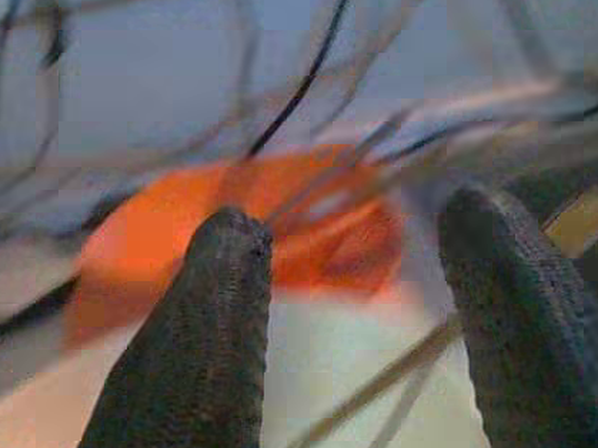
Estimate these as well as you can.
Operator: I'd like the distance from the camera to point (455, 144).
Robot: From the viewpoint of this photo, point (455, 144) is 545 millimeters away.
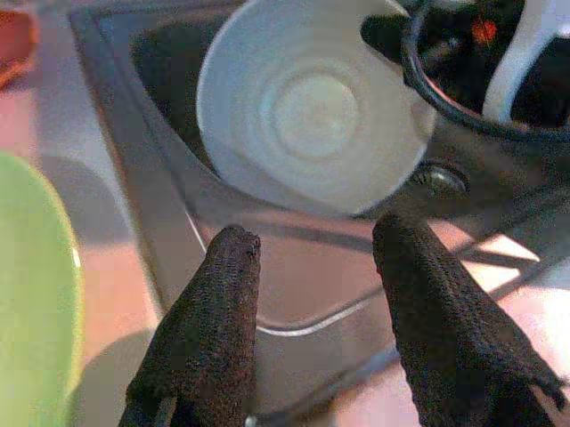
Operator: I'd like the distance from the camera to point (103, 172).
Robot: From the viewpoint of this photo, point (103, 172) is 192 millimeters away.
